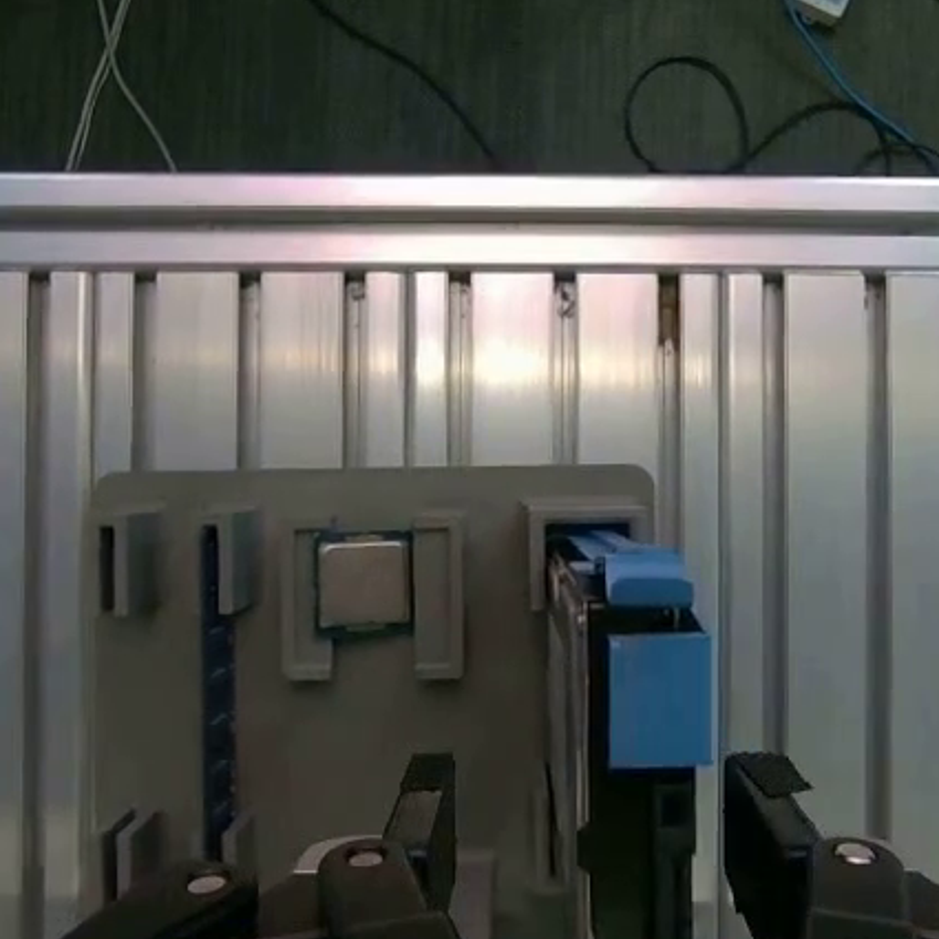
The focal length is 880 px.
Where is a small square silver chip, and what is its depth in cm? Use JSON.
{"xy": [367, 582], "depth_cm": 31.3}
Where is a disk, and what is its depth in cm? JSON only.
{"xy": [635, 674], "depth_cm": 17.2}
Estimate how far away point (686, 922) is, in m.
0.177
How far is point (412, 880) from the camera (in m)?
0.106
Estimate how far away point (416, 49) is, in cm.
117.8
